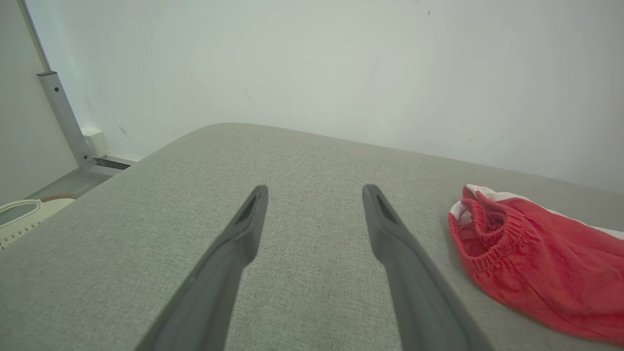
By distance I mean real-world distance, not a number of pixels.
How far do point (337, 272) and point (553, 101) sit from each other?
650 mm

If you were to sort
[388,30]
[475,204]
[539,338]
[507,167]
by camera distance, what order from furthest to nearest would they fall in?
[507,167]
[388,30]
[475,204]
[539,338]

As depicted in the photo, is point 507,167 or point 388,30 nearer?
point 388,30

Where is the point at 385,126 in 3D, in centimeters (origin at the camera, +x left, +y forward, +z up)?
(-19.0, 61.2, 15.1)

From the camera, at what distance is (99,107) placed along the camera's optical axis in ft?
2.567

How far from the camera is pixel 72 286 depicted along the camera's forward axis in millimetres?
187

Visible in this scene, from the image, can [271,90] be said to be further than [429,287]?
Yes

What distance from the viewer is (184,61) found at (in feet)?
2.098

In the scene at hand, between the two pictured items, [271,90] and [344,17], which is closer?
[344,17]

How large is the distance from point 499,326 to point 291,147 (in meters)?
0.344

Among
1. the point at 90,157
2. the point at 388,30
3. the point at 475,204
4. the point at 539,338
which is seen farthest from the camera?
the point at 90,157

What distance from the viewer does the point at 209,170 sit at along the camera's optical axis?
0.337 metres

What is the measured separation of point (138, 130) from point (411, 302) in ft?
3.200

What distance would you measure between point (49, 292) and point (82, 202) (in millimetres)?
136

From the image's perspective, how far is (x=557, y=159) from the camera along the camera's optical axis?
559mm

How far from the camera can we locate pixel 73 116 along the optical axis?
2.579 feet

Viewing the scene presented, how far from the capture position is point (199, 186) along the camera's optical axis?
0.990 ft

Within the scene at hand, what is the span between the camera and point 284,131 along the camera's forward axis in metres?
0.486

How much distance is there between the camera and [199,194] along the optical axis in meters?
0.290

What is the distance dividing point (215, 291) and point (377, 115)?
0.609 meters

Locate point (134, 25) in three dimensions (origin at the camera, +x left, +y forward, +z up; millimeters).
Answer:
(483, 622, 439)

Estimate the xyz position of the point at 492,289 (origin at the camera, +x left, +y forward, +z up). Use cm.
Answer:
(-15.7, 20.0, -9.0)

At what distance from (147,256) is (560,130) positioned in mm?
822
